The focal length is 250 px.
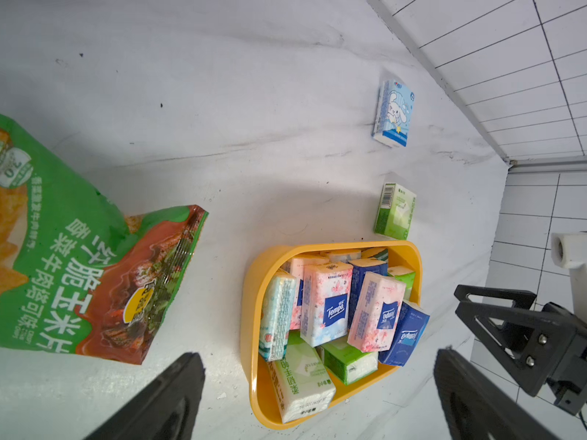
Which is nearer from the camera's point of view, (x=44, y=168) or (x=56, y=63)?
(x=44, y=168)

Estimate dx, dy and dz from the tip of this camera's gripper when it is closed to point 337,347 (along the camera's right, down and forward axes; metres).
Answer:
(0.043, 0.084, 0.181)

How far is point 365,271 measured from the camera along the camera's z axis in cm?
27.8

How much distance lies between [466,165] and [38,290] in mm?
641

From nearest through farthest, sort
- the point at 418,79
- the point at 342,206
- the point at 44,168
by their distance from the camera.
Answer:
1. the point at 44,168
2. the point at 342,206
3. the point at 418,79

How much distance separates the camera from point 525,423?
56 mm

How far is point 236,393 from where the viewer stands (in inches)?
10.75

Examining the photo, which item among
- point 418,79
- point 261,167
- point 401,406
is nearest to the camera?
point 261,167

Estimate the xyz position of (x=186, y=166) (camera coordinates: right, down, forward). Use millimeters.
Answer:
(-93, -44, 226)

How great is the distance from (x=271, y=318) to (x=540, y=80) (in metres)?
0.549

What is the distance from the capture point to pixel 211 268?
246 mm

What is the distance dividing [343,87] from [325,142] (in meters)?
0.071

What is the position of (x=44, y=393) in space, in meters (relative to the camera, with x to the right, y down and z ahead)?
(-0.179, 0.118, 0.194)

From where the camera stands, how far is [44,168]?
148 millimetres

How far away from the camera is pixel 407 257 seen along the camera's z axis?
0.326 metres

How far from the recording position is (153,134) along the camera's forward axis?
212 millimetres

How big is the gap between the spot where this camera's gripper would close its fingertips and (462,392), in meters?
0.050

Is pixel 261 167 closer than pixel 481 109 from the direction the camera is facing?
Yes

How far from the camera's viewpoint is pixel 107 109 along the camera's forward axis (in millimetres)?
196

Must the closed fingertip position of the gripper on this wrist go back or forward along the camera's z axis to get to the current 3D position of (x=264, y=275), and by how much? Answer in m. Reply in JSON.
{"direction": "forward", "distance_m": 0.114}

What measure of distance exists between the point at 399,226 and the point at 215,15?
31.1 cm

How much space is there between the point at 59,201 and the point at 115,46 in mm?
120

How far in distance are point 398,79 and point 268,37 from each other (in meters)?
0.218

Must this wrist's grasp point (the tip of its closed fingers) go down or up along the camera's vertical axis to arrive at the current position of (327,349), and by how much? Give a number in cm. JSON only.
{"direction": "down", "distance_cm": 8.6}

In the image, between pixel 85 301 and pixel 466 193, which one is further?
pixel 466 193

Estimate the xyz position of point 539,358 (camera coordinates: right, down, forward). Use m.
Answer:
(0.204, 0.107, 0.189)

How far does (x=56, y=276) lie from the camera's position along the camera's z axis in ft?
0.476
